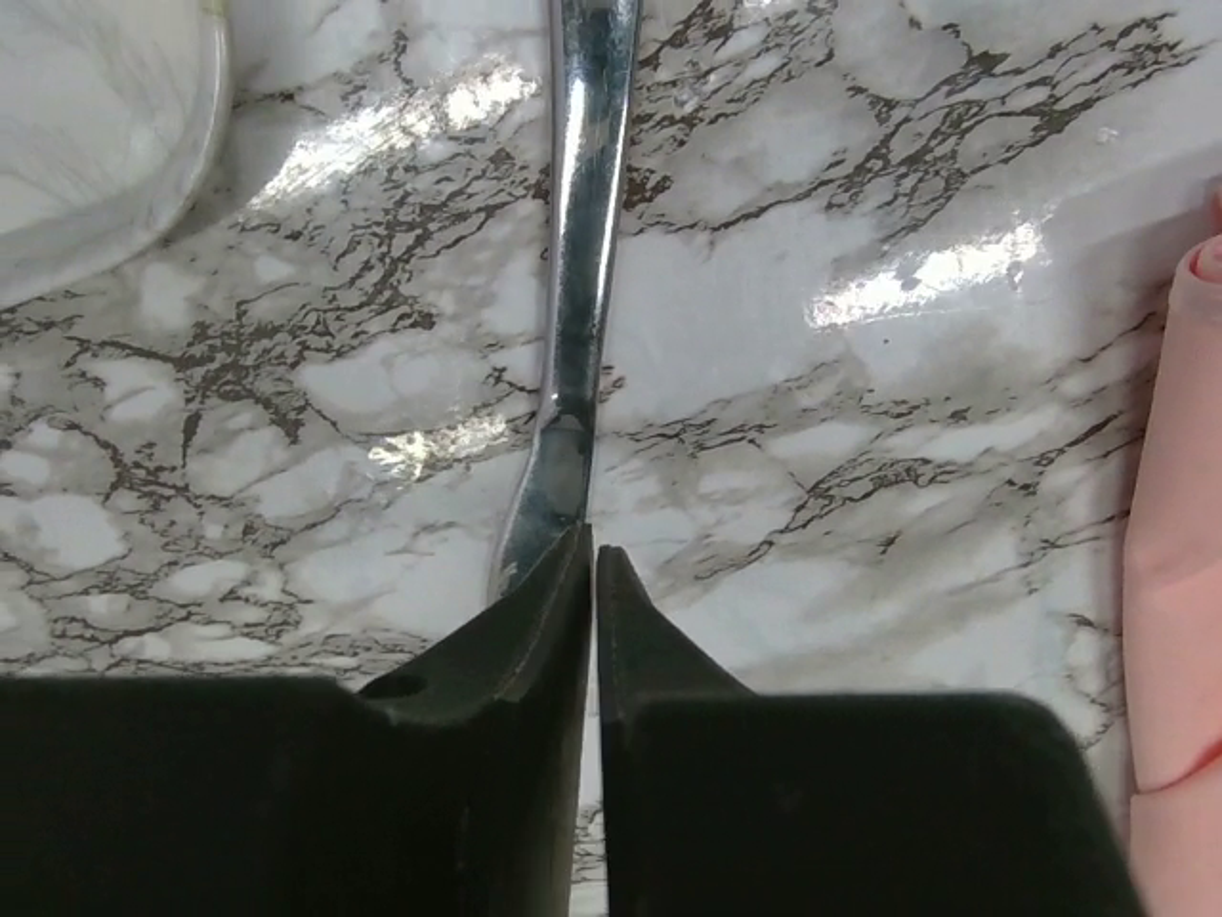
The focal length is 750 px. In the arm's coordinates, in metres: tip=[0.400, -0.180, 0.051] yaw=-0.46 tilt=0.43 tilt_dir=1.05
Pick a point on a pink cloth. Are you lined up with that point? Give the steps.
Pink cloth: at (1173, 549)
Spot straight below the gripper: (585, 495)
Gap right in the picture ≈ 0.135 m
Gap up in the picture ≈ -0.010 m
Picture right, in the arm's axes = (cos(yaw), sin(yaw)) = (cos(-0.46), sin(-0.46)) = (0.896, -0.444)
Picture up, in the arm's axes = (-sin(yaw), cos(yaw)) = (0.444, 0.896)
Move = gap right × picture right + gap up × picture up = 0.135 × (0.896, -0.444) + (-0.010) × (0.444, 0.896) = (0.117, -0.069) m
New position = tip + move = (0.400, -0.180) + (0.117, -0.069) = (0.517, -0.249) m
Distance to move = √(0.117² + (-0.069)²) = 0.136 m
Lined up (within 0.02 m)? 0.136 ≥ 0.02, so no
